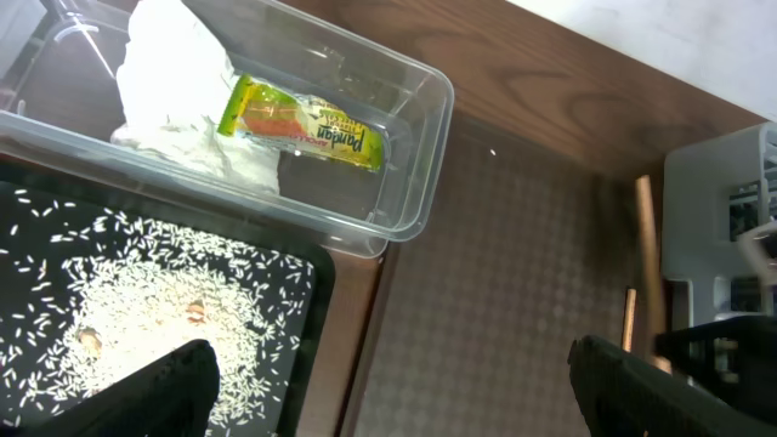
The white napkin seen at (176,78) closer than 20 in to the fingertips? Yep.
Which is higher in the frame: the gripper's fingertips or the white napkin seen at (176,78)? The white napkin seen at (176,78).
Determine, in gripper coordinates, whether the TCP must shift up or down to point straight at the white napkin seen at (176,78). Up.
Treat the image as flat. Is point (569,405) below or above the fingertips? Below.
